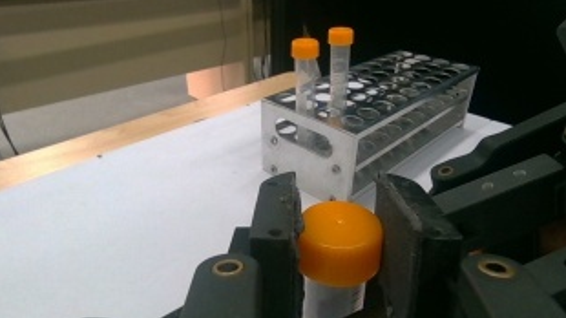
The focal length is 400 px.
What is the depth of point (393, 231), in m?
0.090
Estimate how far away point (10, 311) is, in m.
0.247
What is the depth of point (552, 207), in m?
0.121
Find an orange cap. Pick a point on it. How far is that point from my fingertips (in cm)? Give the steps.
Where the fingertips would meet: at (330, 207), depth ≈ 11.2 cm
Orange cap: at (340, 238), depth ≈ 9.2 cm
Forward = object depth - fingertip depth = 9.2 - 11.2 = -2.0 cm
Right of the fingertips ≈ 0.1 cm
Down from the fingertips ≈ 0.7 cm
Straight-line distance = sqrt(forward^2 + right^2 + down^2) = sqrt((-2.0)^2 + 0.1^2 + 0.7^2) = 2.1 cm
